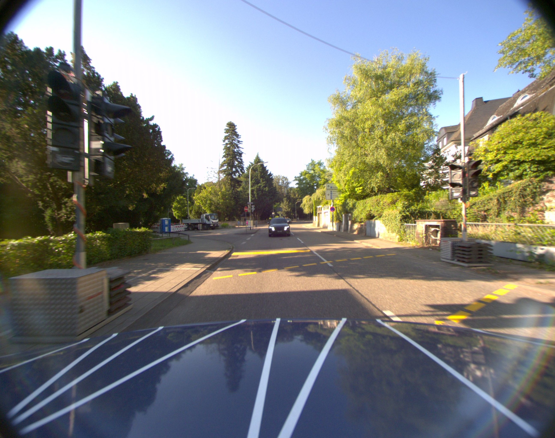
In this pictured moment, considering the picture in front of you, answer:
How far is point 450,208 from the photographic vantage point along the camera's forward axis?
37.1 feet

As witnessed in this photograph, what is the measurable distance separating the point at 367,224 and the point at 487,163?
7.54 meters

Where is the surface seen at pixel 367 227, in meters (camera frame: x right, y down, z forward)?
(7.05, 0.54, 15.52)

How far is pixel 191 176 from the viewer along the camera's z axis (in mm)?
68240

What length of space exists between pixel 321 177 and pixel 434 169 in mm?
43553

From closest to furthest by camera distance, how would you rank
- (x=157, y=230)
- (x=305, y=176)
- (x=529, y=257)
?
(x=529, y=257), (x=157, y=230), (x=305, y=176)

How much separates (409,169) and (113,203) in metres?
16.9

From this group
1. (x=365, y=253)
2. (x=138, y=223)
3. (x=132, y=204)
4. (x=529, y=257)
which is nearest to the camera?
(x=529, y=257)

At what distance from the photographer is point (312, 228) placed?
29435mm

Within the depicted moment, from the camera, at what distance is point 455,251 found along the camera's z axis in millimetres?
6340

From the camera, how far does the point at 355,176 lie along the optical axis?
14852mm

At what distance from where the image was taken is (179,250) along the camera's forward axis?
10.7 meters

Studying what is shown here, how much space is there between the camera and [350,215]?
18.7 m

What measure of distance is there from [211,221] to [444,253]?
31.1 metres

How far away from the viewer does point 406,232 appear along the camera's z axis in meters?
11.2

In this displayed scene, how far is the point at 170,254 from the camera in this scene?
914cm

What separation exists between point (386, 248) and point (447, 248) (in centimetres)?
400

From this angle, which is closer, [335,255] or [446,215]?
[335,255]

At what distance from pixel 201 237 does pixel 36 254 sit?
1535 cm

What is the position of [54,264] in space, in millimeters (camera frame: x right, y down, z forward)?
(-5680, 1102, 4939)

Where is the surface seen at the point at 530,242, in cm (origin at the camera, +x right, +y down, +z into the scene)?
(790, 68, 610)

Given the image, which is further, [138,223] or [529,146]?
[138,223]

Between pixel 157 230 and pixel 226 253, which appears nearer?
pixel 226 253
